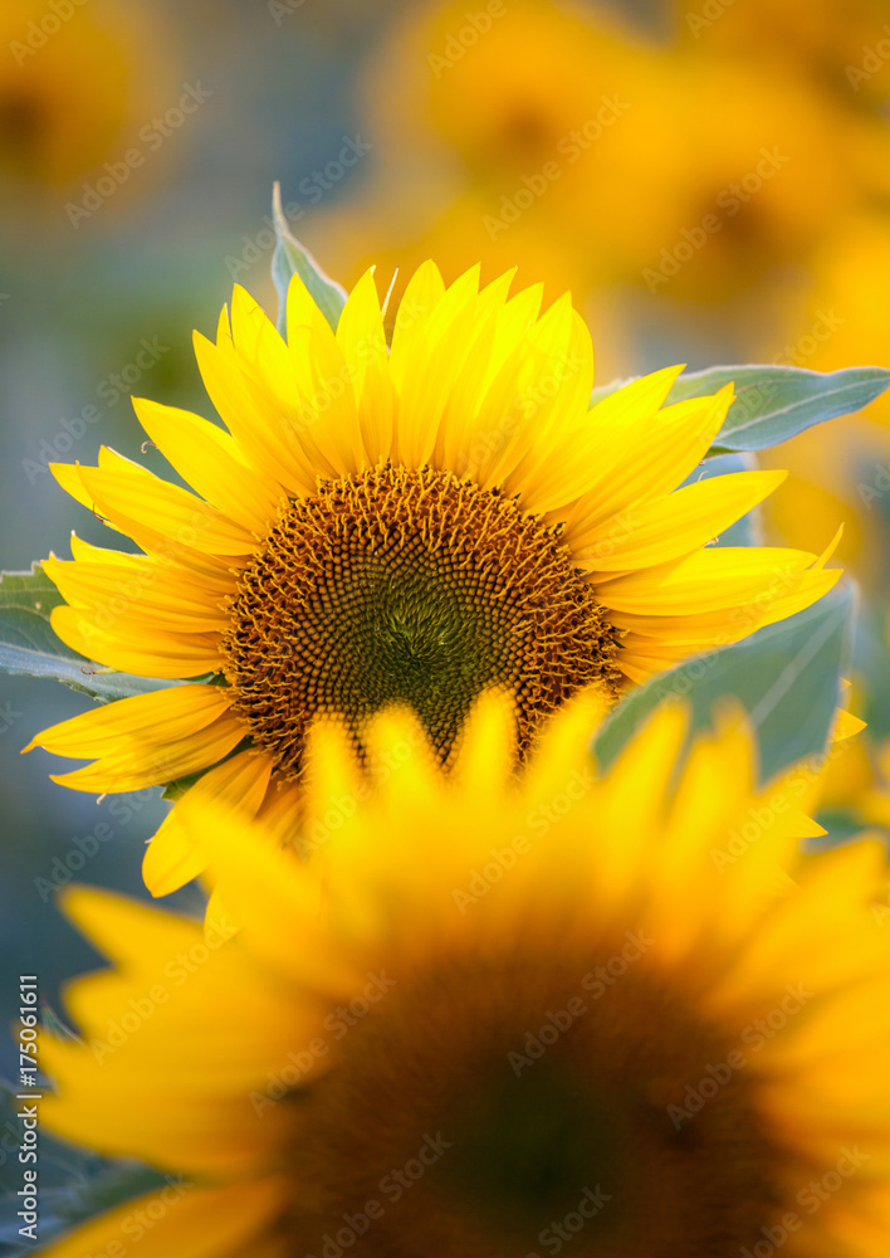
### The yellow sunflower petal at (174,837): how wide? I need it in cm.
1.9

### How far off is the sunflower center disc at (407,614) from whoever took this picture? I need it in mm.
555

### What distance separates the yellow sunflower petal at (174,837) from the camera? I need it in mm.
536

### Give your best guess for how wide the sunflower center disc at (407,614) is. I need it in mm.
101

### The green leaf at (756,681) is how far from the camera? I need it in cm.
42.3

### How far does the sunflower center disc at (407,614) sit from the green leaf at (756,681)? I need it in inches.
6.0

